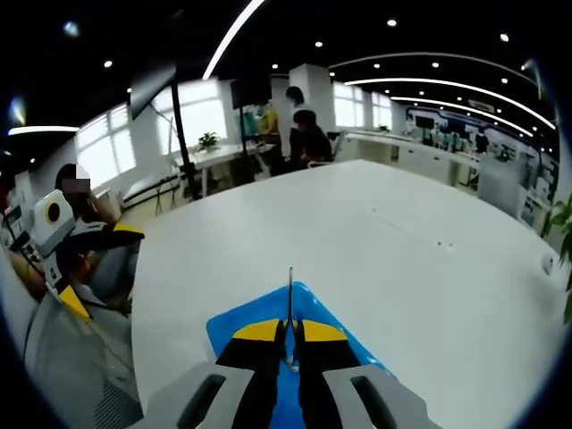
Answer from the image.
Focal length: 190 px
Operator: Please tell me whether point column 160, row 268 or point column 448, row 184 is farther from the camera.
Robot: Point column 448, row 184 is deeper.
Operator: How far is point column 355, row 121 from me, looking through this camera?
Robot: 187.1 in, roughly.
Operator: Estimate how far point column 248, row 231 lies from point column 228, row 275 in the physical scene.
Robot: Straight line: 5.6 in.
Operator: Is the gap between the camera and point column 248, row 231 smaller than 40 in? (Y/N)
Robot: Y
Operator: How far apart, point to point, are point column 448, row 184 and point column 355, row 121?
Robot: They're about 160.1 in apart.
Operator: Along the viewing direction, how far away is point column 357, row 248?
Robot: Close to 13.6 in.
